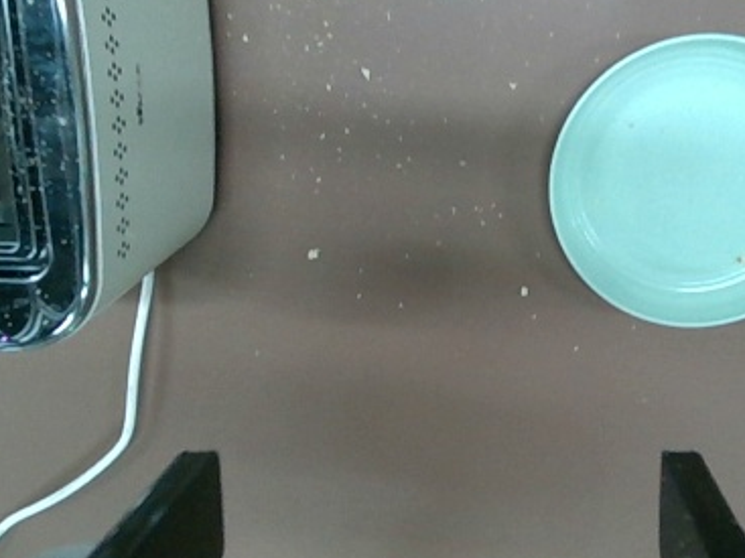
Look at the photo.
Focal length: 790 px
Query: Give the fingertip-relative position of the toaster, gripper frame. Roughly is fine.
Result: left by 8 inches, up by 4 inches, forward by 7 inches
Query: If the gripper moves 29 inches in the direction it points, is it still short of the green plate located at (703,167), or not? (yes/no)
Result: no
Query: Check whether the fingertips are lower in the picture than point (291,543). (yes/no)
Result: no
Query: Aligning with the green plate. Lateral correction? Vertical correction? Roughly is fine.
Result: right by 6 inches, up by 1 inch
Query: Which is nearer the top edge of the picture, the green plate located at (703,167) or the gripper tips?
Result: the green plate located at (703,167)
